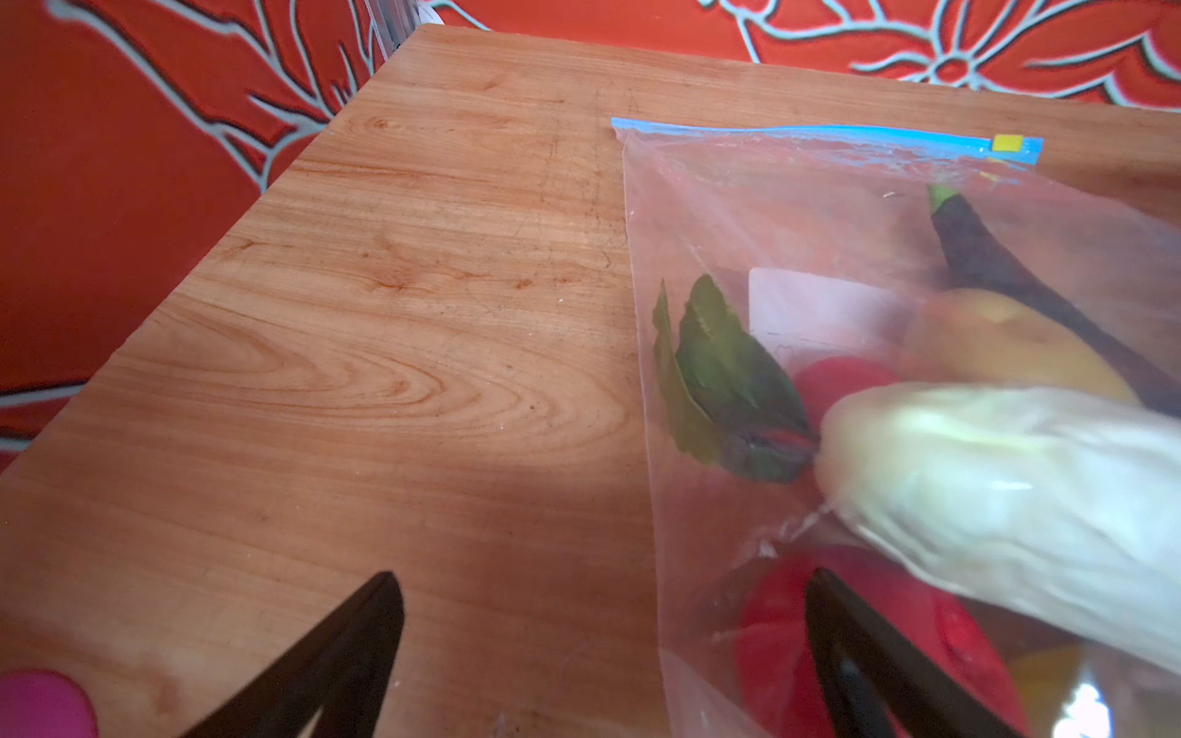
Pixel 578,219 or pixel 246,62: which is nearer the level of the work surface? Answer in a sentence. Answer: The one that's lower is pixel 578,219.
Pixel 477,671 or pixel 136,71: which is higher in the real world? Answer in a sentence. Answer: The one that's higher is pixel 136,71.
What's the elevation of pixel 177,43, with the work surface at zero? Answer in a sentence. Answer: Pixel 177,43 is 51 mm above the work surface.
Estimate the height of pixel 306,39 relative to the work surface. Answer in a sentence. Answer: Measured up from the work surface, pixel 306,39 is at 15 mm.
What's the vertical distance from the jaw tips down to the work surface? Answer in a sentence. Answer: To bring its tips level with the work surface, the hand must descend 63 mm.
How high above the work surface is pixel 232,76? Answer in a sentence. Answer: Relative to the work surface, the height of pixel 232,76 is 24 mm.
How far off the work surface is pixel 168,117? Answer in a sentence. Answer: Relative to the work surface, the height of pixel 168,117 is 27 mm.
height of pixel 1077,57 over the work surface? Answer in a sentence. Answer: Relative to the work surface, the height of pixel 1077,57 is 17 mm.
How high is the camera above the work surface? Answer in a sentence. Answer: The camera is 170 mm above the work surface.
